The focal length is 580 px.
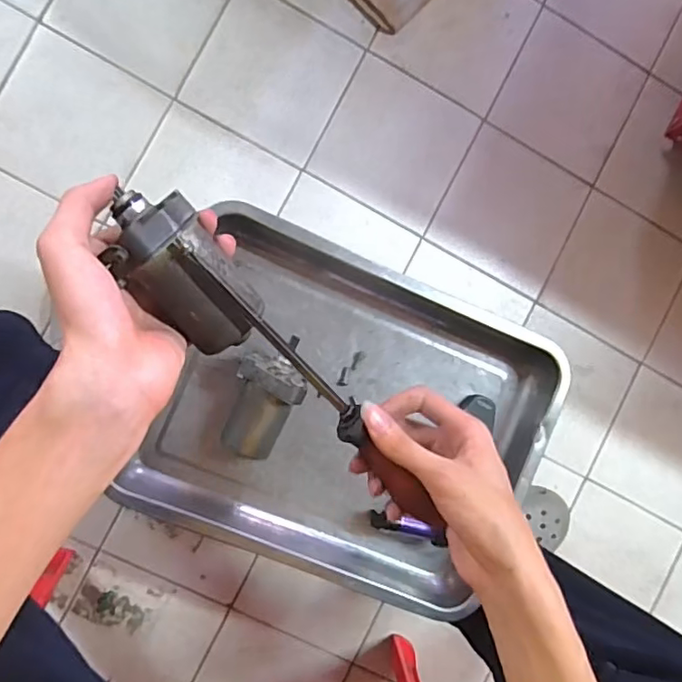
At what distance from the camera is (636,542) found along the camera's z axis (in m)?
0.921

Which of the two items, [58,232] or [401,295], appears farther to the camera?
[401,295]

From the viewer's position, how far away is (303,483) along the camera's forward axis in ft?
1.911

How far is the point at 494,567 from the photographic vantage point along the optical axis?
0.331m

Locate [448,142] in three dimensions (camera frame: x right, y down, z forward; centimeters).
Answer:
(16.1, -29.6, 87.5)

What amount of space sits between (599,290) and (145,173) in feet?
2.299

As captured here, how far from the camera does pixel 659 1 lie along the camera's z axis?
3.078 ft

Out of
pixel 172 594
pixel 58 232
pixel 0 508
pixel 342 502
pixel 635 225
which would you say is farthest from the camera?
pixel 635 225

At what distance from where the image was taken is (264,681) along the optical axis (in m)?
0.845

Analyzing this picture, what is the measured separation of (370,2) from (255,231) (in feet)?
1.632

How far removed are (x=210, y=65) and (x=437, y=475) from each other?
2.373ft

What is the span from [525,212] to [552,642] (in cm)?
70.2

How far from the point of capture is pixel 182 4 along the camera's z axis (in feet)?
2.701

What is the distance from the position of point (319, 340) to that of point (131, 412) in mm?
320

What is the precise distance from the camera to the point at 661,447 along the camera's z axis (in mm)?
933

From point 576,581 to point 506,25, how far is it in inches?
31.05

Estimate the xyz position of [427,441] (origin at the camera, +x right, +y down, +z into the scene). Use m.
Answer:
(0.058, 0.069, 0.395)

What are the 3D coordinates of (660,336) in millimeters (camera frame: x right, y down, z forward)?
(508, -7, 930)

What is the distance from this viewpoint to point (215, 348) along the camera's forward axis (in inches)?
13.42

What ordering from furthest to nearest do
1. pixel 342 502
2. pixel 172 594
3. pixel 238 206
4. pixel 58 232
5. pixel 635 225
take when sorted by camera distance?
pixel 635 225 > pixel 172 594 > pixel 342 502 > pixel 238 206 > pixel 58 232

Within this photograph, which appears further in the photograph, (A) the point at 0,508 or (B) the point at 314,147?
(B) the point at 314,147

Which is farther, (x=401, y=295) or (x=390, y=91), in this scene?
(x=390, y=91)

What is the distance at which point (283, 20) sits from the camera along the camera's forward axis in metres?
0.847
